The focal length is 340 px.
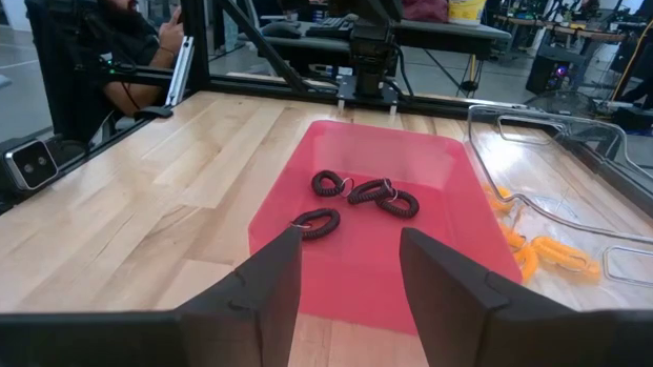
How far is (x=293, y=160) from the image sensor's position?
36.5 cm

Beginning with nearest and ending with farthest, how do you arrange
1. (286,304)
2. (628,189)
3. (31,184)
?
(286,304) → (31,184) → (628,189)

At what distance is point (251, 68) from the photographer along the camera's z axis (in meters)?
0.813

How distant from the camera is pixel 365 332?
25.3 cm

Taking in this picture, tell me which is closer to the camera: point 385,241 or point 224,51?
point 385,241

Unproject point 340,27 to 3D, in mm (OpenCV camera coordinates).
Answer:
(44, -506, 1107)

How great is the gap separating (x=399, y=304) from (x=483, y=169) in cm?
34.7

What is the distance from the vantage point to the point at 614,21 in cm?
359.0

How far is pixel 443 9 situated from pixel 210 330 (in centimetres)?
116.9

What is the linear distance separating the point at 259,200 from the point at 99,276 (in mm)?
170

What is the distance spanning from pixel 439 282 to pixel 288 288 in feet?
0.115

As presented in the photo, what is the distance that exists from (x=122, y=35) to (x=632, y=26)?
463.8 centimetres

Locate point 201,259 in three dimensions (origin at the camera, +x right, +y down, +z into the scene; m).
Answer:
(-0.114, 0.069, 0.307)

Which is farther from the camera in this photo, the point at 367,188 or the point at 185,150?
the point at 185,150

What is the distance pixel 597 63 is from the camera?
11.760 feet

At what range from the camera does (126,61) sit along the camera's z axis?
30.24 inches

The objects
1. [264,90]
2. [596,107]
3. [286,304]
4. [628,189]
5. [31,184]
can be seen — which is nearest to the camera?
[286,304]

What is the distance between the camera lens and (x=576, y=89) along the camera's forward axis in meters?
3.553

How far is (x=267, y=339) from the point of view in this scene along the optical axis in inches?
2.53

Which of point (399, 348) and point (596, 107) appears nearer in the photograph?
point (399, 348)

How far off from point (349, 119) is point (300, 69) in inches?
18.66

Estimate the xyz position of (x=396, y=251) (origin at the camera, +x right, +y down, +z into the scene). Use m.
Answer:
(0.070, 0.068, 0.338)

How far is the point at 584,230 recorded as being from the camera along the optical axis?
0.398 meters
